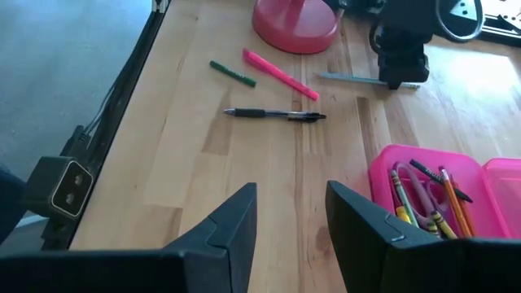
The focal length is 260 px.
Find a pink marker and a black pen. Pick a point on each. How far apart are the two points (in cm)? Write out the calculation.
Pink marker: pixel (279, 72), depth ~ 39.1 cm
Black pen: pixel (275, 115), depth ~ 35.4 cm
Gap in the image plane ~ 6.8 cm
Depth gap = 39.1 - 35.4 = 3.7 cm
Distance = sqrt(gap in the image plane**2 + depth gap**2) = sqrt(6.8**2 + 3.7**2) = 7.7 cm
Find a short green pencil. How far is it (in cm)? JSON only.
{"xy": [232, 73], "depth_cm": 37.5}
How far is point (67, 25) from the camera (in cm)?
136.4
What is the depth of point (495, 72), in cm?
50.6
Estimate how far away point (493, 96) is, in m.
0.47
